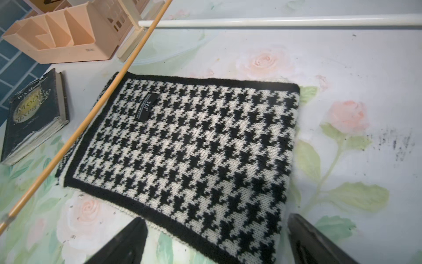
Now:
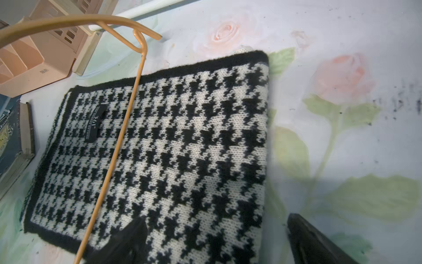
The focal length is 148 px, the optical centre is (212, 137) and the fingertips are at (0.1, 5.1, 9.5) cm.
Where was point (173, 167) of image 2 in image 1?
[220, 153]
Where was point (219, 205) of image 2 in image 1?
[257, 185]
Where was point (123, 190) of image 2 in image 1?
[174, 164]
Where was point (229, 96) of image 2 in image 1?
[270, 111]
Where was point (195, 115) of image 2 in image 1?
[241, 118]
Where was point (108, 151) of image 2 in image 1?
[158, 132]
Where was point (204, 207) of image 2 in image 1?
[244, 185]
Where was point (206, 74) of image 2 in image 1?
[252, 91]
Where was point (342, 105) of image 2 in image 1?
[347, 134]
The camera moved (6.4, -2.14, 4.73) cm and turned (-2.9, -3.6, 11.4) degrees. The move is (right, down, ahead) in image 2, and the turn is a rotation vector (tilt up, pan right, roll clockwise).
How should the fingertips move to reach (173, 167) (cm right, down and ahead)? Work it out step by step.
Same point in image 1: (220, 153)
Lens distortion: small
Without the rotation = (220, 153) rotated by (2.9, 3.6, -11.4) degrees = (232, 143)
Shift in x = 232 - 173 = 59 px
Pixels from centre = 232 - 212 = 20 px
Depth = (focal length * move right - pixels from centre * move ahead) / shift = (148 * 6.4 - 20 * 4.73) / 59 = (947.2 - 94.6) / 59 = 852.6 / 59 = 14.5 cm
Right of the camera ≈ -3.8 cm
Down from the camera ≈ 2.7 cm
From the fingertips = (right, down, depth) - fingertips = (-3.8, 2.7, 14.5) - (0.1, 5.1, 9.5) = (-3.9, -2.4, 5.0) cm
Would closing now pinch that exact spot? no
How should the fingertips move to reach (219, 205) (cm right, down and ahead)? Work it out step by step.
Same point in image 1: (257, 185)
Lens distortion: small
Without the rotation = (257, 185) rotated by (2.9, 3.6, -11.4) degrees = (275, 167)
Shift in x = 275 - 219 = 56 px
Pixels from centre = 275 - 212 = 63 px
Depth = (focal length * move right - pixels from centre * move ahead) / shift = (148 * 6.4 - 63 * 4.73) / 56 = (947.2 - 297.99) / 56 = 649.21 / 56 = 11.6 cm
Right of the camera ≈ 0.5 cm
Down from the camera ≈ 5.0 cm
From the fingertips = (right, down, depth) - fingertips = (0.5, 5.0, 11.6) - (0.1, 5.1, 9.5) = (0.4, -0.1, 2.1) cm
Would closing now pinch that exact spot? no
